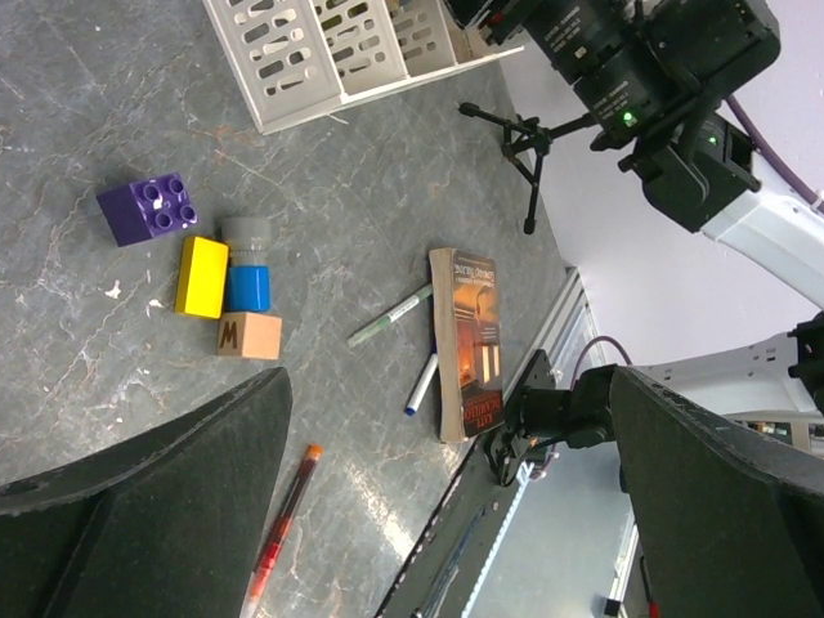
To retreat from the purple brick @ (146,206), should a gripper at the image's centre head left or right in the picture?
Right.
If the camera had to dodge the purple brick @ (146,206), which way should it dodge, right or left?
Right.
